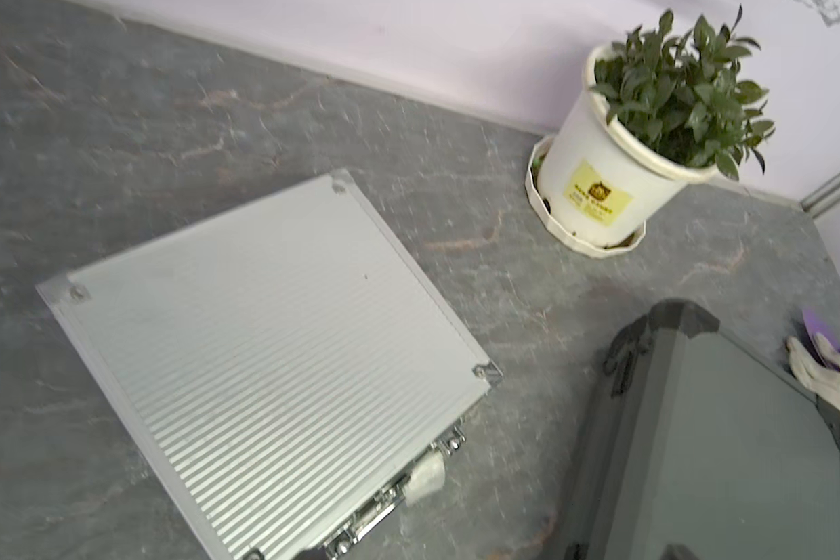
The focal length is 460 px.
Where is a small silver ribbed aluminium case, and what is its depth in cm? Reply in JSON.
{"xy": [285, 363], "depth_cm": 28.9}
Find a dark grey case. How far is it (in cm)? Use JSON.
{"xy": [710, 462], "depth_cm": 33.9}
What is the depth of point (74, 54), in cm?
39.3
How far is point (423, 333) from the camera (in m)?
0.336
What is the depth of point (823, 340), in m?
0.623
